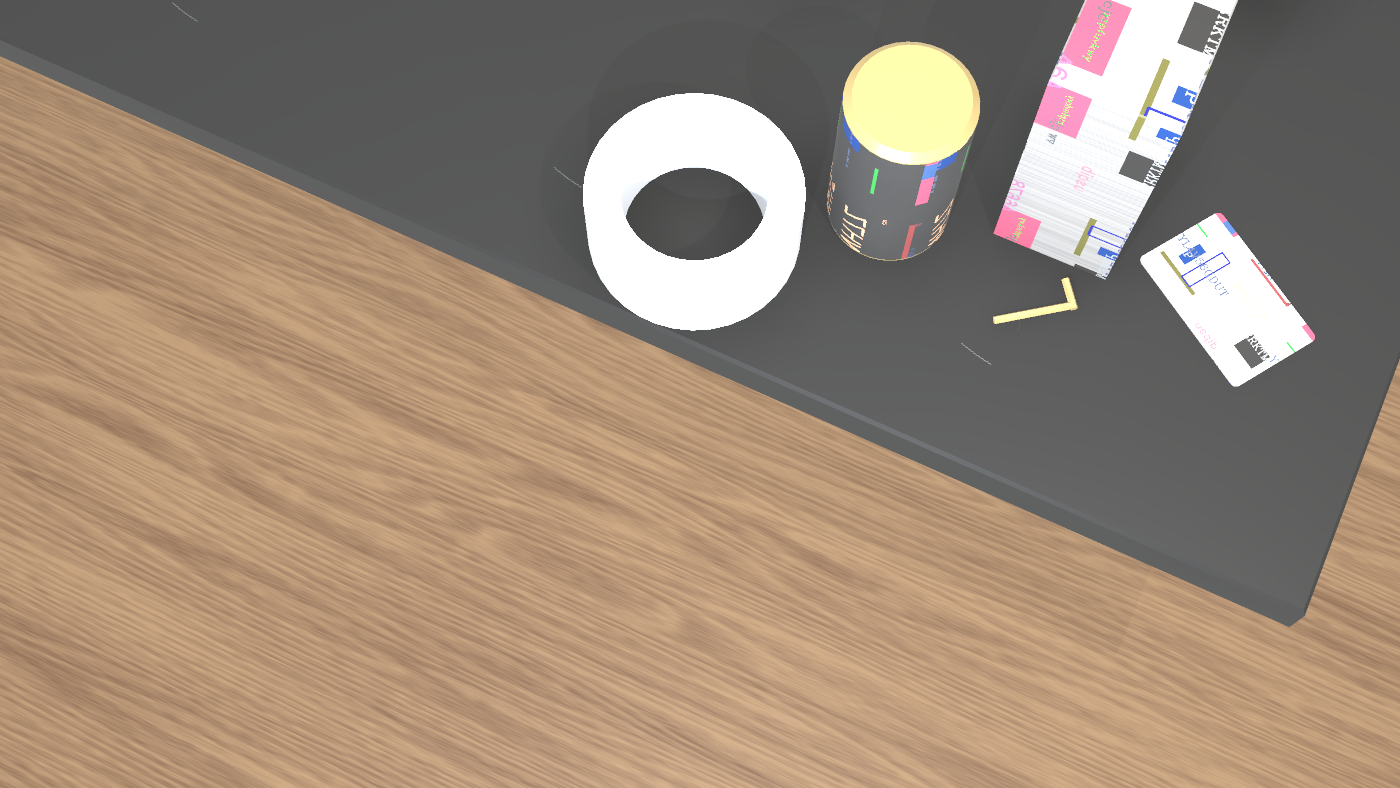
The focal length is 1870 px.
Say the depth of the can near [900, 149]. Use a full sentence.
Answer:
The camera is separated from the can near [900, 149] by 88.6 cm.
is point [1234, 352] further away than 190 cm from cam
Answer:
no
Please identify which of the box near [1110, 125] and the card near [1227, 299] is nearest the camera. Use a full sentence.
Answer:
Looking at the box near [1110, 125] and the card near [1227, 299], the camera sits closer to the box.
